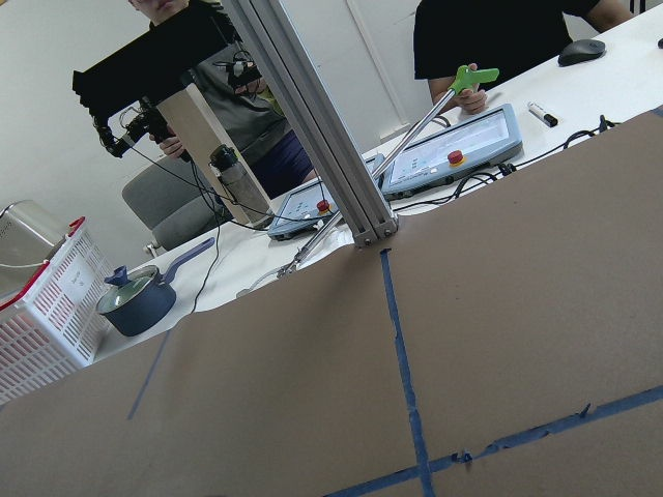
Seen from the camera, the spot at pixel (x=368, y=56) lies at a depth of 241 centimetres.
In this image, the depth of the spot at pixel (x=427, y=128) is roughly 122 centimetres.
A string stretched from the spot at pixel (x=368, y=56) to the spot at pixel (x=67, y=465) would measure 223 centimetres.
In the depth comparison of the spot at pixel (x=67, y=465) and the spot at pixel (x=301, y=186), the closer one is the spot at pixel (x=67, y=465).
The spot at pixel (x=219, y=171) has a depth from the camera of 124 centimetres.
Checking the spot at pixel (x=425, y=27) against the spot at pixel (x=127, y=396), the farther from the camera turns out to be the spot at pixel (x=425, y=27).
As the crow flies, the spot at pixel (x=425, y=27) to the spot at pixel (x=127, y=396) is 129 centimetres.
